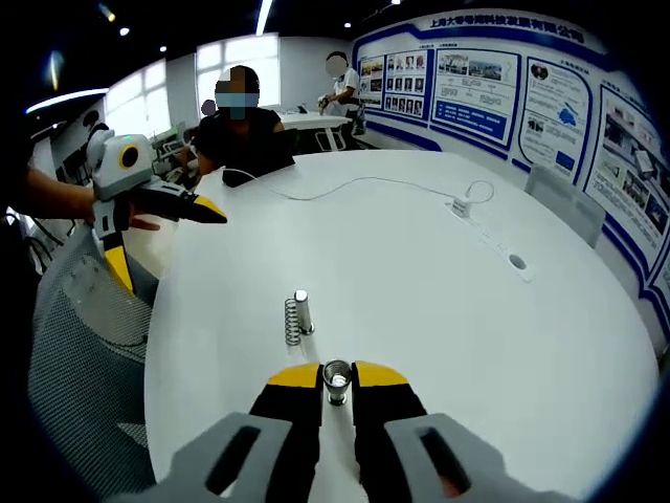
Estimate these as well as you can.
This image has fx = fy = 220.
Q: How far is the spot at <230, 192> from where the picture was taken? (in feet)
A: Roughly 1.6 feet.
Q: The spot at <428, 110> to the spot at <370, 323>, how far? (in feet)
A: It comes to 9.8 feet.
Q: Which is further into the scene, the spot at <330, 84> or the spot at <403, 110>?
A: Probably the spot at <330, 84>.
Q: How far back from the lens is the spot at <392, 72>? (in feet)
A: About 7.9 feet from the camera.
